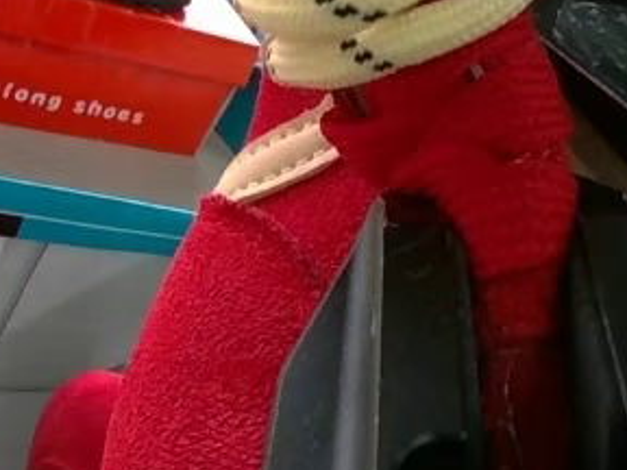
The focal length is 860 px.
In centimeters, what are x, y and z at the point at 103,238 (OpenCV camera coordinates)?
(-6.2, 0.0, 26.6)

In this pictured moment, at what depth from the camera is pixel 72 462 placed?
0.23 meters

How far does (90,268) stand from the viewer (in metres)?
0.27

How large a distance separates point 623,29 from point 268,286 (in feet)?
0.17

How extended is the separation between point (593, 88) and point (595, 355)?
30mm

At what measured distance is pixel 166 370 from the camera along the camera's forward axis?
0.365 feet

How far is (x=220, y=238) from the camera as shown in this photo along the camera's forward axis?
115 mm

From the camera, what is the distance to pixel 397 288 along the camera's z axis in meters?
0.07

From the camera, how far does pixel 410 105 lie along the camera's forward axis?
8.4cm

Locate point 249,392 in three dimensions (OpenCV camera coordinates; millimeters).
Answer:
(-7, 18, 100)

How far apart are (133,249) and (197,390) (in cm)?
17.2

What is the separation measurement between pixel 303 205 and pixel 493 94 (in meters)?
0.03

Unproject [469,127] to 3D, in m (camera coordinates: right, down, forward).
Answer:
(0.015, -0.010, 0.081)

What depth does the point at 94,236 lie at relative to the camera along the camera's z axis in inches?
10.40

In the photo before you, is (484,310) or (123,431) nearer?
(484,310)

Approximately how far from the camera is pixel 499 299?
72mm

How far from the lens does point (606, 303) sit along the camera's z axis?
0.07m

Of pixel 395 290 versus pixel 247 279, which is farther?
pixel 247 279
